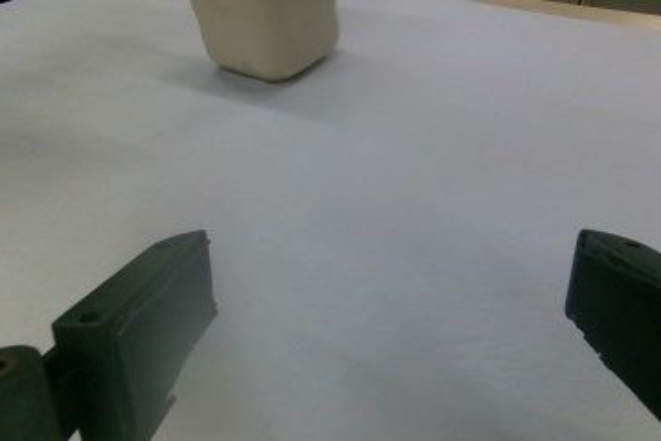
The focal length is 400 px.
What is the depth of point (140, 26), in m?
0.37
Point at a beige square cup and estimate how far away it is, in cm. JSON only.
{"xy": [268, 37], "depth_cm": 24.9}
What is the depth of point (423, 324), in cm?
14.5
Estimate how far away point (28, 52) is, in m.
0.34
